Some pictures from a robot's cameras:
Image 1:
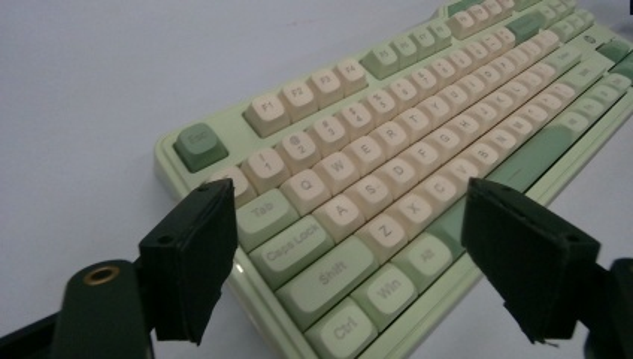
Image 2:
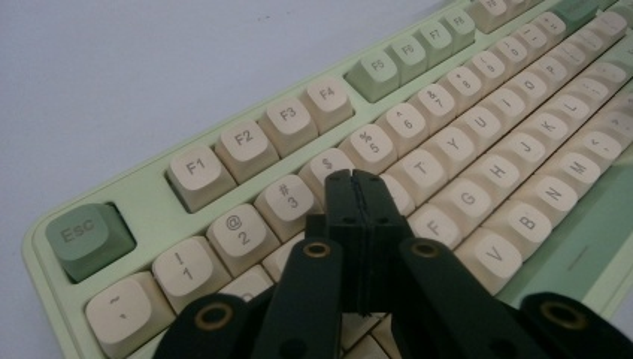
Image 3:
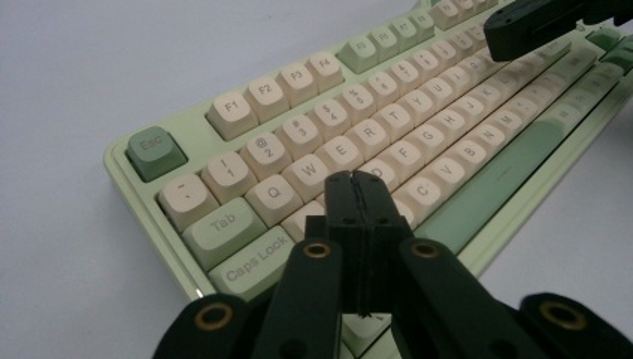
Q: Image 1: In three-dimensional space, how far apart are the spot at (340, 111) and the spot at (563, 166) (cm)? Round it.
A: Roughly 13 centimetres.
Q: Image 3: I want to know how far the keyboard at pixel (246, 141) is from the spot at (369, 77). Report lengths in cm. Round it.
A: Roughly 8 centimetres.
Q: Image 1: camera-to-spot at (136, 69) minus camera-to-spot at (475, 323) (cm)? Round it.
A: Roughly 8 centimetres.
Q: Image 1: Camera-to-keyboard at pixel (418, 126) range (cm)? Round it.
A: Roughly 18 centimetres.
